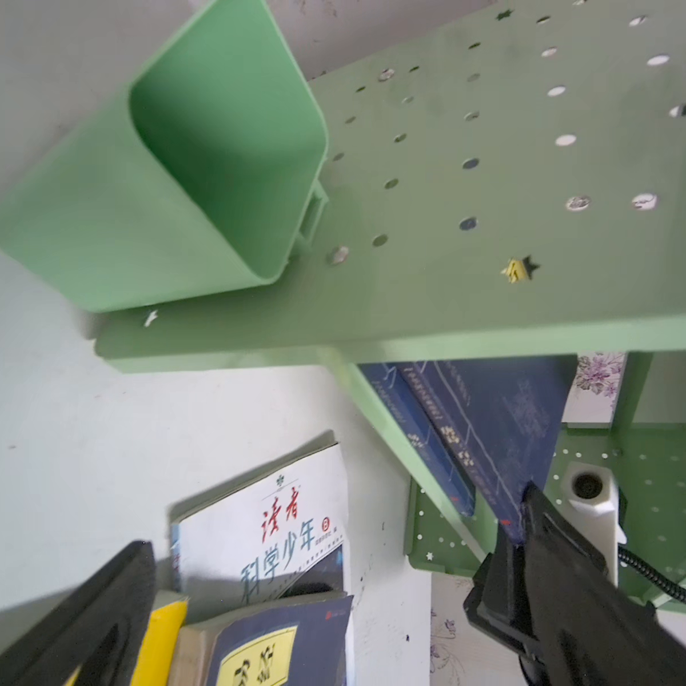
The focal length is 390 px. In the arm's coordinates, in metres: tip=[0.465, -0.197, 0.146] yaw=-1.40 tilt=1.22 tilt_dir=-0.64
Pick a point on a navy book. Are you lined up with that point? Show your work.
Navy book: at (381, 375)
Where the gripper would land, going straight down: (37, 516)
Offset right in the image ≈ 0.039 m
Offset up in the image ≈ 0.048 m
Image right, in the arm's axes = (cos(yaw), sin(yaw)) = (cos(-1.40), sin(-1.40)) = (0.170, -0.985)
Image up, in the arm's axes = (-sin(yaw), cos(yaw)) = (0.985, 0.170)
Move = offset right * image right + offset up * image up = 0.039 * (0.170, -0.985) + 0.048 * (0.985, 0.170) = (0.054, -0.030) m
New position = tip + move = (0.465, -0.197) + (0.054, -0.030) = (0.519, -0.227) m
Distance to move = sqrt(0.054^2 + (-0.030)^2) = 0.062 m
Lined up (within 0.02 m)? 0.062 >= 0.02, so no
